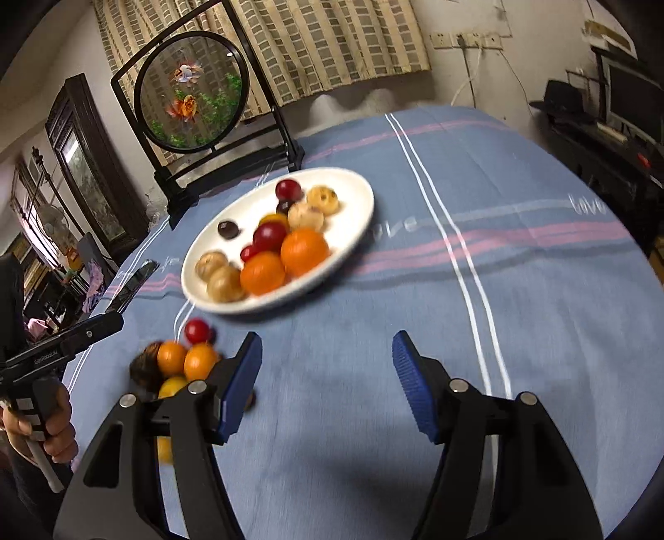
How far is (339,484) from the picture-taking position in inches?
4.47

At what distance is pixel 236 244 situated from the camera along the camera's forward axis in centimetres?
34.2

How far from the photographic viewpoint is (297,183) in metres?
0.353

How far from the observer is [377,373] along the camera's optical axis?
6.33 inches

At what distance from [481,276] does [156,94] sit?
68.2 centimetres

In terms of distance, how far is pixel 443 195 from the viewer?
25.7 centimetres

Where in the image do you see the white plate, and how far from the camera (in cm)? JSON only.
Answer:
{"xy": [357, 187], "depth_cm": 29.3}

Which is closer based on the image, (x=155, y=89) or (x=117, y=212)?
(x=155, y=89)

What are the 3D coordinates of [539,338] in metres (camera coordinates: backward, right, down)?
(-0.126, 0.144, 0.046)

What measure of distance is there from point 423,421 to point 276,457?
12.0cm

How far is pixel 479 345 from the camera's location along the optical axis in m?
0.145

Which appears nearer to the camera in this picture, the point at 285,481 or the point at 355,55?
the point at 285,481

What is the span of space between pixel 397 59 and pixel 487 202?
2.822 ft

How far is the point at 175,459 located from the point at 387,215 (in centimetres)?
27.1

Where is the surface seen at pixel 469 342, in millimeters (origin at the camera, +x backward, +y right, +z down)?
(-150, 95, 48)

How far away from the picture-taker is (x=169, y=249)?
1.510 ft

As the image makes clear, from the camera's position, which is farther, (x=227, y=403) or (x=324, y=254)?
(x=324, y=254)

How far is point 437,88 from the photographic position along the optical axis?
0.807 m
